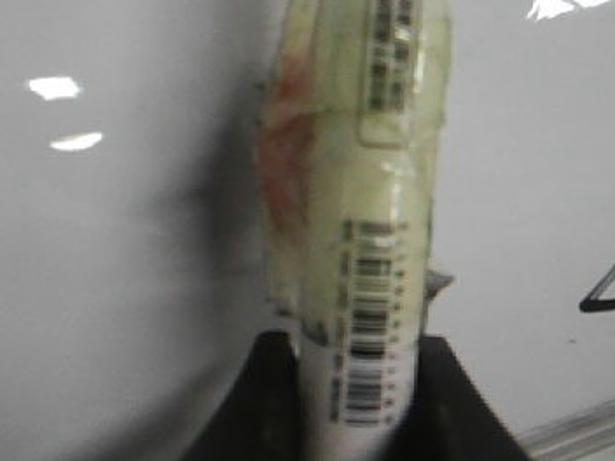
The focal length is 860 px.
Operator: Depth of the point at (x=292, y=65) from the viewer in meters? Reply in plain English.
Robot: Looks like 0.108 metres.
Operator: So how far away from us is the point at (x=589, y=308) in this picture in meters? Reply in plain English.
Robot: Looks like 0.174 metres.
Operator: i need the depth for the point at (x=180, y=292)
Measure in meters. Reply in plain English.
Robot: Estimated at 0.136 metres.
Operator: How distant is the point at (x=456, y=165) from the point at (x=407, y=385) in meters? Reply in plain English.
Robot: Close to 0.066 metres.
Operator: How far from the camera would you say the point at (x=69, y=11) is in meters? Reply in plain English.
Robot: About 0.114 metres.
